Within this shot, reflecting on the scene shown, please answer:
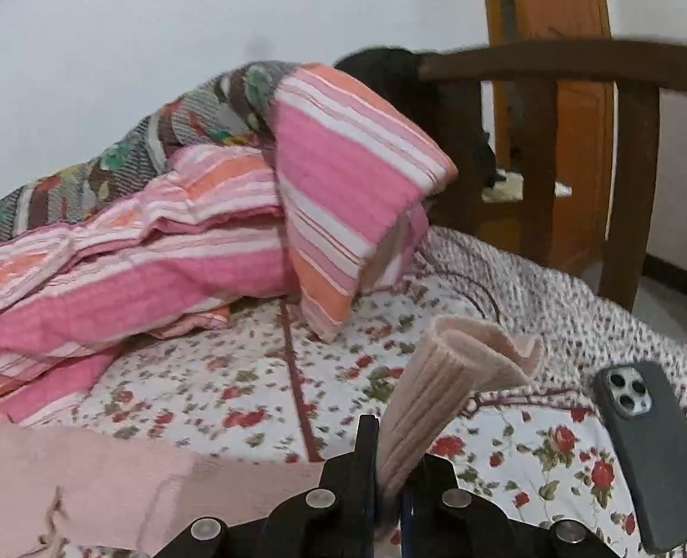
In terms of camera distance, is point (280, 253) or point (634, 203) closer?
point (634, 203)

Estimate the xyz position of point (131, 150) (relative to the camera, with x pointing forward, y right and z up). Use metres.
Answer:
(0.488, -0.337, 0.213)

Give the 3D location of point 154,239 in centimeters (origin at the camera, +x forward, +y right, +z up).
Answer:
(41.1, -23.4, 5.5)

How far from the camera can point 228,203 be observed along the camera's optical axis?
0.427m

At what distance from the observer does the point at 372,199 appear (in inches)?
12.57

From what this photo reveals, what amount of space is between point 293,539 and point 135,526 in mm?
226

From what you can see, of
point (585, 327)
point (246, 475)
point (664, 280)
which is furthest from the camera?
point (664, 280)

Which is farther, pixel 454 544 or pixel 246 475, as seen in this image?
pixel 246 475

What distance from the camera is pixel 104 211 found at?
0.463m

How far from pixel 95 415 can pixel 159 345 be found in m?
0.138

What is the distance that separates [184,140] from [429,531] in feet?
1.772

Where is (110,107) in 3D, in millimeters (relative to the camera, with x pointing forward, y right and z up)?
(517, -426, 324)

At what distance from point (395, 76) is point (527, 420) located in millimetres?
475

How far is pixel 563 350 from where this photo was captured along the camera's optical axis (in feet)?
0.845

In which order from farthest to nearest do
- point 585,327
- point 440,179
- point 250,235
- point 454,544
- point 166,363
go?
point 250,235
point 166,363
point 440,179
point 585,327
point 454,544

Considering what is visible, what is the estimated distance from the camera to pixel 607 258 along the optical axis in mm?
290

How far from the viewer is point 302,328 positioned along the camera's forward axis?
43.2cm

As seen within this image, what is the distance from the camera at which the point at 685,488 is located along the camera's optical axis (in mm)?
128

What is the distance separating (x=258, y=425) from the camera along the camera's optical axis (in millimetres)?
281

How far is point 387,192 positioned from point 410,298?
0.506ft

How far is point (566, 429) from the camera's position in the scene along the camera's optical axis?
0.197 meters

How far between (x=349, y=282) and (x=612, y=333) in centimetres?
23.9

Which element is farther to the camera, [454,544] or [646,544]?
[646,544]
